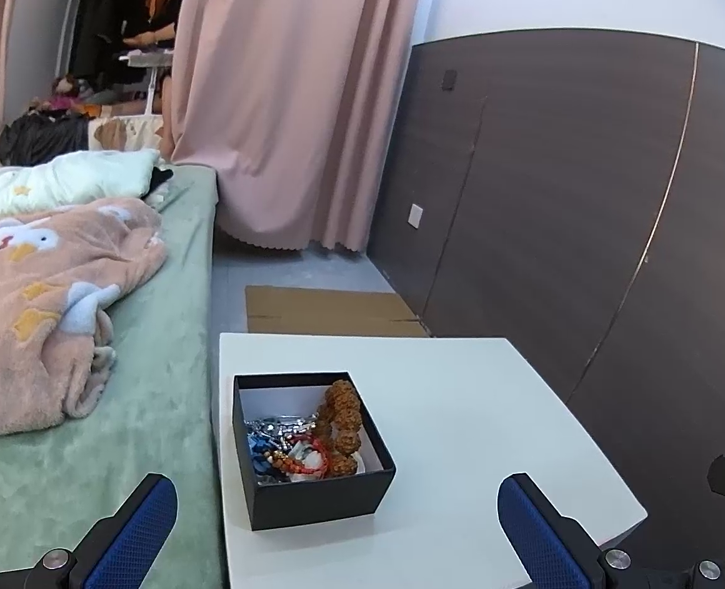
Assess if the spot at column 259, row 94 is at a larger distance from the camera than the spot at column 30, row 401.
A) No
B) Yes
Answer: B
Please report the distance between the lens and the spot at column 234, row 59.
A) 1.35 m
B) 1.96 m
Answer: A
If I'm looking through this camera, how far away is the spot at column 330, row 142?
A) 1.66 m
B) 1.06 m
Answer: A
camera to the spot at column 66, row 441 distance pls
A) 0.54 m
B) 0.25 m
Answer: B
I'd like the distance from the camera to the spot at column 290, row 234.
A) 0.60 m
B) 0.35 m
C) 1.75 m
D) 1.03 m
Answer: C
Give me the depth of the spot at column 64, row 95.
A) 1.67 m
B) 0.95 m
Answer: A
